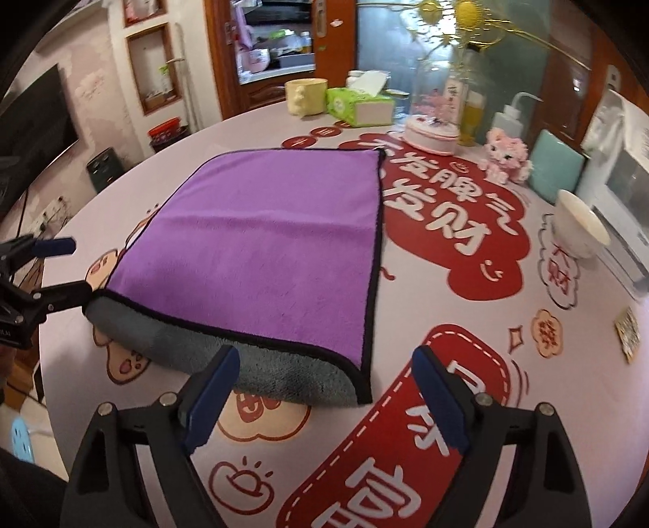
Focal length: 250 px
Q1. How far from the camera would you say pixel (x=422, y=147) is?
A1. Somewhere near 0.362 metres.

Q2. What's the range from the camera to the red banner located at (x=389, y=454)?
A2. Its depth is about 0.129 metres.

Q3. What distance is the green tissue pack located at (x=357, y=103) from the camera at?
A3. It's roughly 0.383 metres from the lens.

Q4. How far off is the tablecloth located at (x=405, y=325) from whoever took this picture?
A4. 0.186 metres, roughly.

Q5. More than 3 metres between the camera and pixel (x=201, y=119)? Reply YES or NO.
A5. NO

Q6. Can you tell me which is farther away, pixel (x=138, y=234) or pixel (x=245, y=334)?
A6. Pixel (x=138, y=234) is further away.

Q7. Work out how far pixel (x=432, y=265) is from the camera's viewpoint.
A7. Pixel (x=432, y=265) sits about 0.220 metres away.

